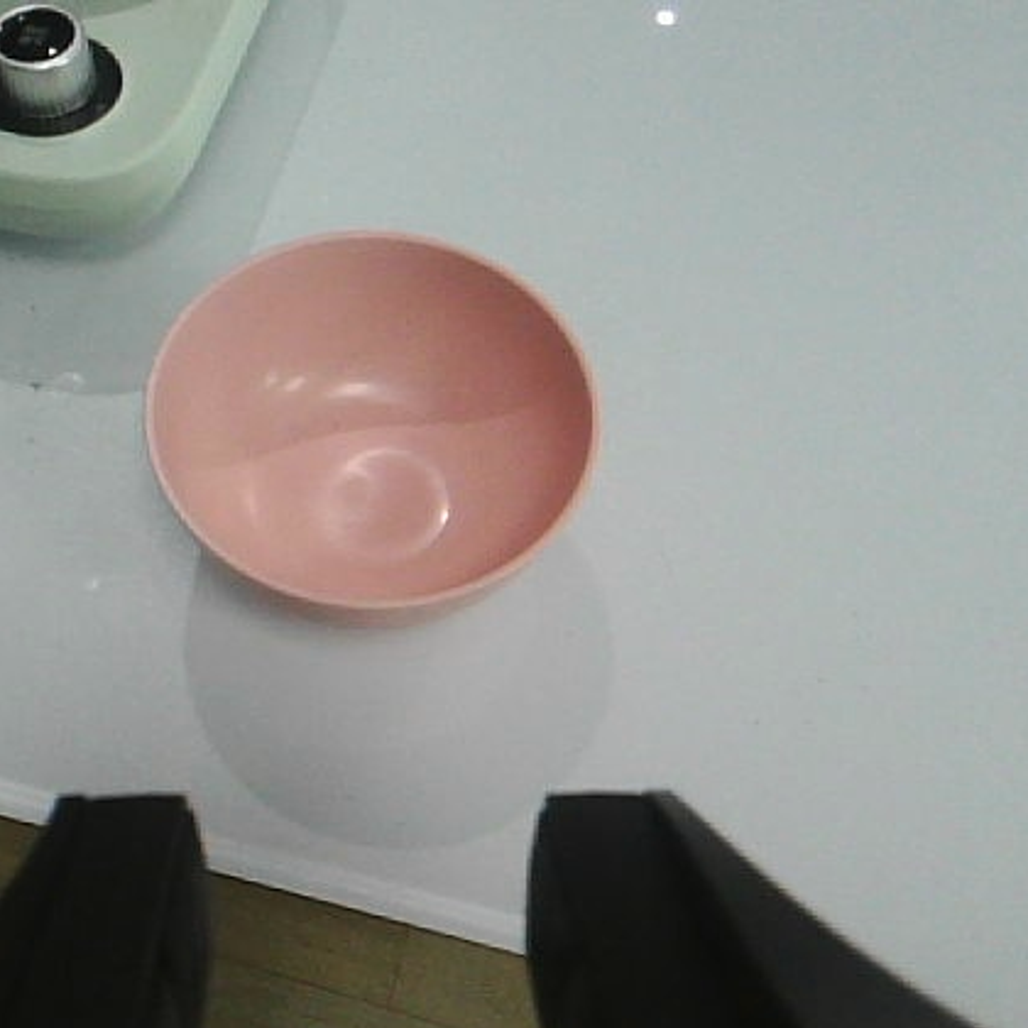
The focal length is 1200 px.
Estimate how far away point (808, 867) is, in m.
0.352
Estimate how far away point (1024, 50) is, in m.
0.520
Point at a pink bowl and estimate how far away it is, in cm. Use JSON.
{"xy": [373, 409], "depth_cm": 41.6}
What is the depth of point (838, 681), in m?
0.380
